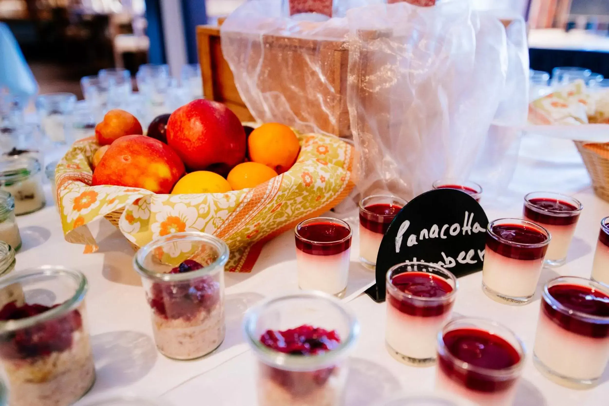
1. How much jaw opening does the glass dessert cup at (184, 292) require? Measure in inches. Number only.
2.3
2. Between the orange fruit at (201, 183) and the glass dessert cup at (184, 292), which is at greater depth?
orange fruit
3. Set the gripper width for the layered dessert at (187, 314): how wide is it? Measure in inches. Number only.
2.1
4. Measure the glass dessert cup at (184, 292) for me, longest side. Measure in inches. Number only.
3.7
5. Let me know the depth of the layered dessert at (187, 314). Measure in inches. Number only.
17.1
